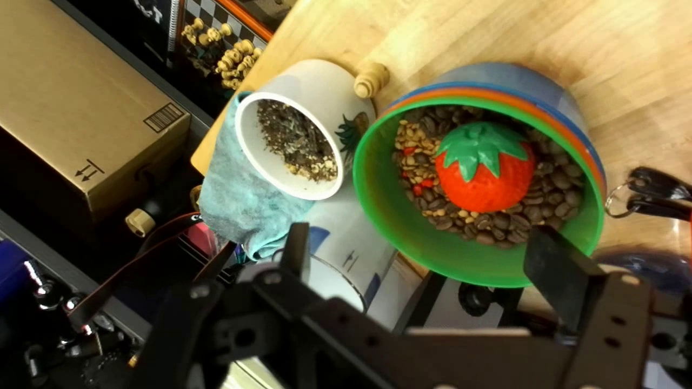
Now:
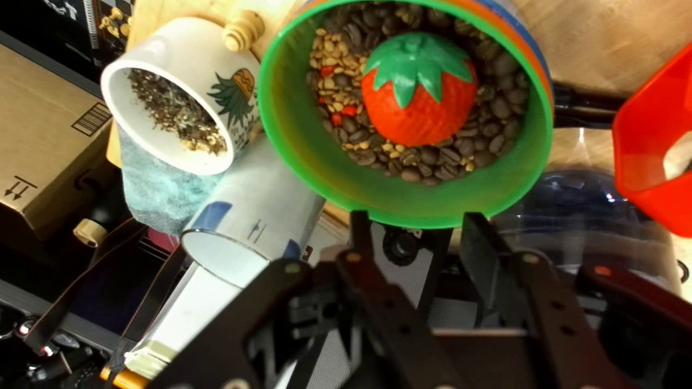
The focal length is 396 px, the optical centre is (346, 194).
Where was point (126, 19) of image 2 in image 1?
[206, 30]
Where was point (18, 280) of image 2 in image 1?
[70, 256]
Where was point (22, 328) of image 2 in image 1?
[69, 303]
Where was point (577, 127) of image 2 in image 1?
[676, 218]
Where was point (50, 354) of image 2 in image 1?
[88, 333]
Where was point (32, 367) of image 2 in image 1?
[63, 341]
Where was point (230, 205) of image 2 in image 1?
[328, 232]
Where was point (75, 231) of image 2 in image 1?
[127, 219]
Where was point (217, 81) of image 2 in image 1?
[343, 121]
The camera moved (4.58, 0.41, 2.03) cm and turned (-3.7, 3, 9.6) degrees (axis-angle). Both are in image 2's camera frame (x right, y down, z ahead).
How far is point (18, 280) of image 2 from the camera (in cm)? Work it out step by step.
Match in image 1: (70, 256)
Lens distortion: small
With the camera's turn undone = (70, 256) rotated by (3.7, -3, -9.6) degrees = (54, 280)
Parallax in x = 54 - 18 = 36 px
Pixels from centre = 54 - 346 = -292 px
Depth = (focal length * move right - pixels from centre * move ahead) / parallax = (396 * 4.58 - (-292) * 2.03) / 36 = (1813.68 - (-592.76)) / 36 = 2406.44 / 36 = 66.8 cm
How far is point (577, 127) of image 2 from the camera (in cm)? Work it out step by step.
Match in image 1: (676, 218)
Lens distortion: small
With the camera's turn undone = (676, 218) rotated by (3.7, -3, -9.6) degrees = (640, 141)
Parallax in x = 640 - 577 = 63 px
Pixels from centre = 640 - 346 = 294 px
Depth = (focal length * move right - pixels from centre * move ahead) / parallax = (396 * 4.58 - 294 * 2.03) / 63 = (1813.68 - 596.82) / 63 = 1216.86 / 63 = 19.3 cm
